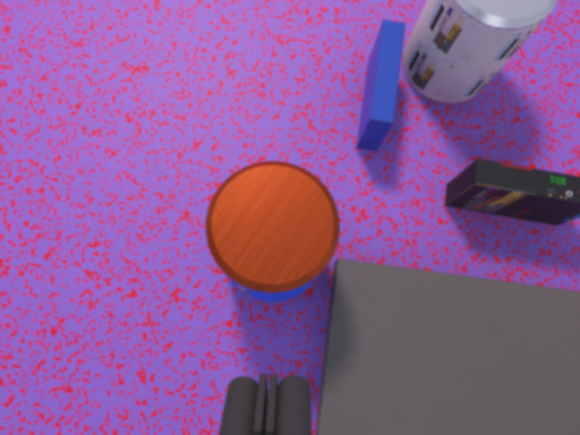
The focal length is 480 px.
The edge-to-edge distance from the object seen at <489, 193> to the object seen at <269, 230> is 104 millimeters.
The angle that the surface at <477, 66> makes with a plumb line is 0°.
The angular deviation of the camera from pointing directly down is 13°.
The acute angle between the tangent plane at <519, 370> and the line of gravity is 90°.
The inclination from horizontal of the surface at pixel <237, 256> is 0°.
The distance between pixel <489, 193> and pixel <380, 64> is 119 millimeters.
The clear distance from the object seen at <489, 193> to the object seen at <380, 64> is 62 millimeters.
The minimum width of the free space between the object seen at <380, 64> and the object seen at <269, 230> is 72 millimeters.
